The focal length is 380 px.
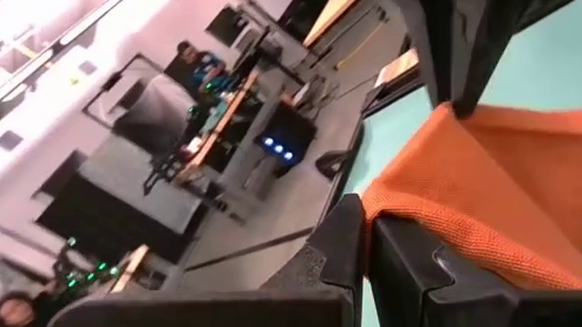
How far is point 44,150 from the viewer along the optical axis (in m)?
3.92

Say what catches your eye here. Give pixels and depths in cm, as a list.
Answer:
- napkin [401,205]: 9.1 cm

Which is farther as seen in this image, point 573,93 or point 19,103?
point 19,103

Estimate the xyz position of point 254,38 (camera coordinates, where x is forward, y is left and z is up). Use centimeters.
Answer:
(417.5, 39.4, 136.7)

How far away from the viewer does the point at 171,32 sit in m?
4.27

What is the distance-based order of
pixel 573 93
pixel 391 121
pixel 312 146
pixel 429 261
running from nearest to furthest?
pixel 429 261 → pixel 573 93 → pixel 391 121 → pixel 312 146

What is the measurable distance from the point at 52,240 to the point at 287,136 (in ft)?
7.61

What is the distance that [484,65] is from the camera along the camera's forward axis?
0.553ft

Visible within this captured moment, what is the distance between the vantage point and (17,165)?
12.597ft

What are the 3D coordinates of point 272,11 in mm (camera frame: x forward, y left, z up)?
(4293, 210, 1725)

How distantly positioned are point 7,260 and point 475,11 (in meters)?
4.25

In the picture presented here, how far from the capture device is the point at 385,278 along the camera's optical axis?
0.266ft

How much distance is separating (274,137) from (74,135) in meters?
2.04

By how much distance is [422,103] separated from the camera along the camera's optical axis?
65.4 centimetres

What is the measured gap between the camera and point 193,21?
4332 mm

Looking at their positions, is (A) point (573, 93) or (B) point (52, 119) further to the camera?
(B) point (52, 119)

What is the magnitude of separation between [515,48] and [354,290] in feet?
1.90

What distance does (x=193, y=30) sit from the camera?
170.53 inches
